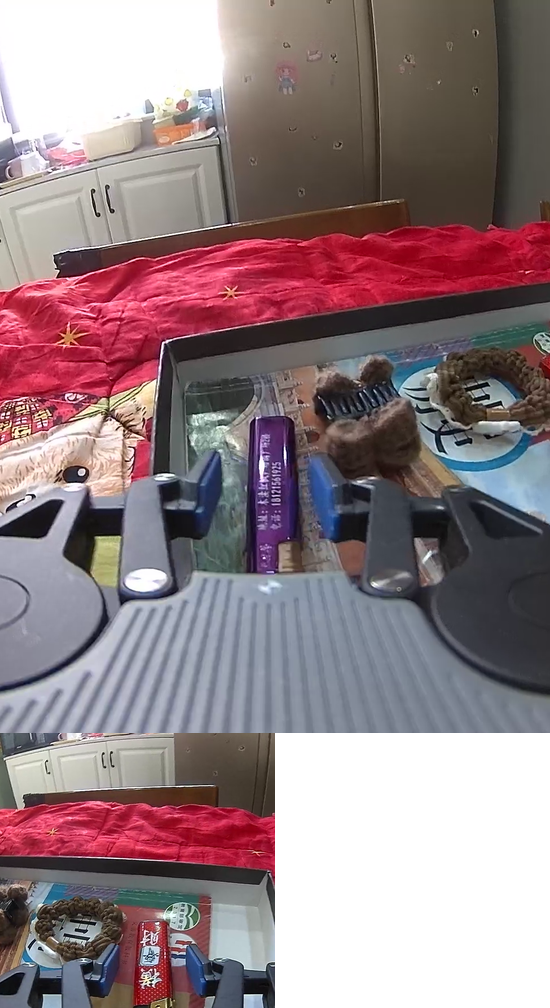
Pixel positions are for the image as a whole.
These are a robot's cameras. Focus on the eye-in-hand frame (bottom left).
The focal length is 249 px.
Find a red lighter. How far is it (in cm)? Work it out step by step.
Pixel: (153, 966)
Opposite edges: (135, 968), (171, 968)
Size in pixels = 171 − 135 = 36 px
Real size ≈ 2.3 cm
Distance = focal length × real size ÷ size in pixels = 249 × 2.3 ÷ 36 = 15.9 cm
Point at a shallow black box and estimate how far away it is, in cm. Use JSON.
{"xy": [121, 866], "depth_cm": 22.0}
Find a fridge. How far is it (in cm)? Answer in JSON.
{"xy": [261, 739], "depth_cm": 89.7}
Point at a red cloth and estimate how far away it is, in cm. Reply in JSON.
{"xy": [189, 835], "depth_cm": 31.6}
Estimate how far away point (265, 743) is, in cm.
90.2
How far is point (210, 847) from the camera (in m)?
0.30
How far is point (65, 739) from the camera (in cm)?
147.0
